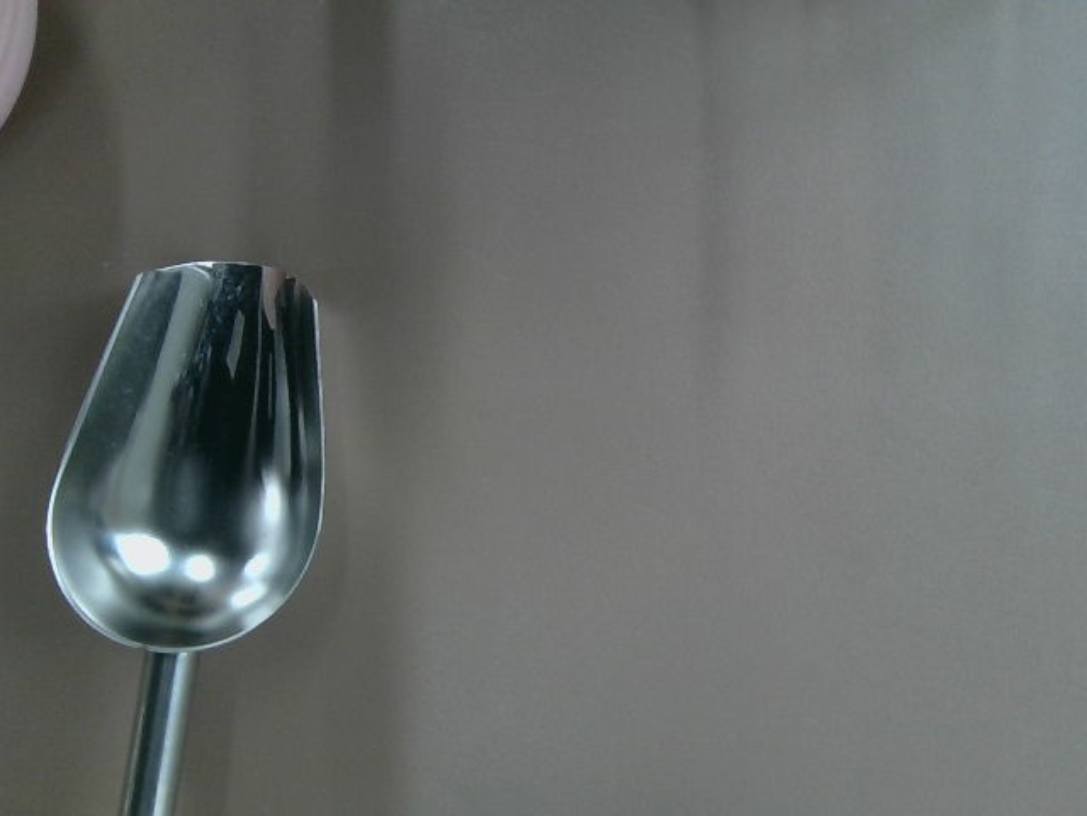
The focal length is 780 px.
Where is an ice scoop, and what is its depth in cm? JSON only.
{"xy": [187, 493], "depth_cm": 29.2}
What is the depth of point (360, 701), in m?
0.33
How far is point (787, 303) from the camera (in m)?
0.33
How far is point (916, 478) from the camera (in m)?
0.34
